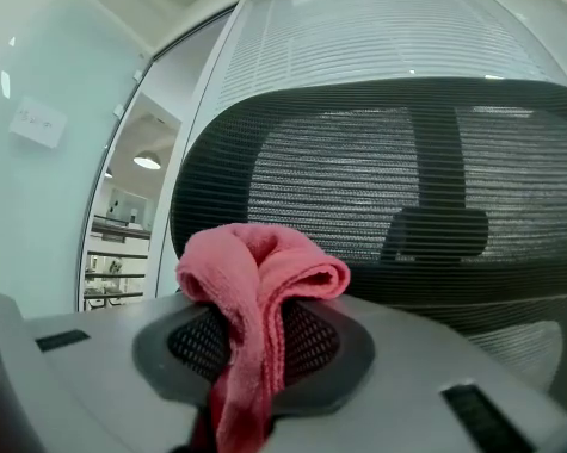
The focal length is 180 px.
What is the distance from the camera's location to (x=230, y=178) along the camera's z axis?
10.2cm

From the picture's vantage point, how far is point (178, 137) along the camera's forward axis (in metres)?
0.40

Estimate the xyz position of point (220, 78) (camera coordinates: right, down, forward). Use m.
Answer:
(-0.195, -0.474, 0.430)

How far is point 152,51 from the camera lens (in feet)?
2.54

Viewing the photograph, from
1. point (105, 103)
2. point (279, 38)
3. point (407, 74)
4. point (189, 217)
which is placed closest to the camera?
point (189, 217)

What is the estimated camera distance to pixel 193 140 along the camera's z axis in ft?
1.28

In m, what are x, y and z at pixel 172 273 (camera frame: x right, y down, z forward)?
(-0.236, 0.111, 0.347)

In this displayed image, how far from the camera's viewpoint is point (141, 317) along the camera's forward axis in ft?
0.17

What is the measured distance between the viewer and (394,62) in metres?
0.27

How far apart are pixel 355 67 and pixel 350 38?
0.14 metres

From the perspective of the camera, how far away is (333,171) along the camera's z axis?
0.11m

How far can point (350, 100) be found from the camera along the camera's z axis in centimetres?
11.3

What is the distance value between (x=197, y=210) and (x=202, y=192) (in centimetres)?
1.2

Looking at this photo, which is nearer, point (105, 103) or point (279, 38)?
point (279, 38)

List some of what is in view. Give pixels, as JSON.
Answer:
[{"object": "pink cloth", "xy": [253, 305]}]

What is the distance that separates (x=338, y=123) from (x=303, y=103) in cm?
2.9

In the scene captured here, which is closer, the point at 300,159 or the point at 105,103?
the point at 300,159

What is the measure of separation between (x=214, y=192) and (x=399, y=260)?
128mm
